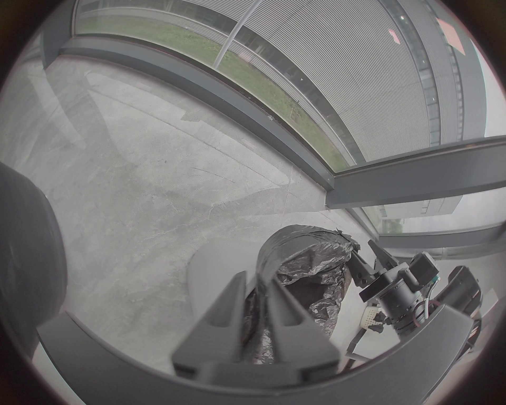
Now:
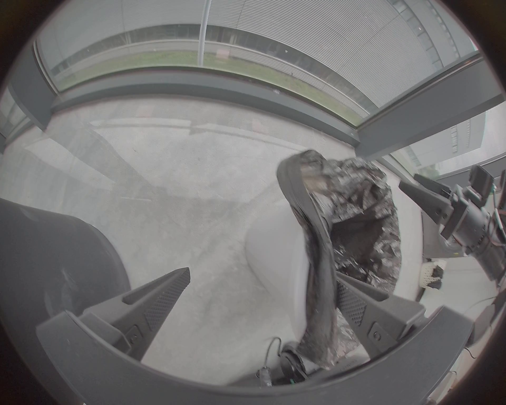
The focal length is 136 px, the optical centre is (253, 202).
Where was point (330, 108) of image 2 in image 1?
[317, 149]
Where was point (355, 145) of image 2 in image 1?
[328, 190]
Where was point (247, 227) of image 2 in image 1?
[194, 247]
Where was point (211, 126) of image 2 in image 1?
[191, 131]
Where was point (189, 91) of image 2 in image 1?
[184, 85]
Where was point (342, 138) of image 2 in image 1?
[318, 180]
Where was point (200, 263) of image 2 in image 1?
[137, 270]
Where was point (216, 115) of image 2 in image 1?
[201, 120]
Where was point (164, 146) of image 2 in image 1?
[135, 136]
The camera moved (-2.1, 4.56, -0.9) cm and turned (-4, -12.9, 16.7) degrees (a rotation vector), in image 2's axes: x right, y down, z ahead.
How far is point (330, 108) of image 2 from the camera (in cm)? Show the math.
Same point in image 1: (317, 149)
Lens distortion: too large to triangulate
Depth by eye ~ 44.1 cm
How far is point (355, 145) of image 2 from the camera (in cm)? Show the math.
Same point in image 1: (328, 190)
Lens distortion: too large to triangulate
Depth by eye ~ 49.9 cm
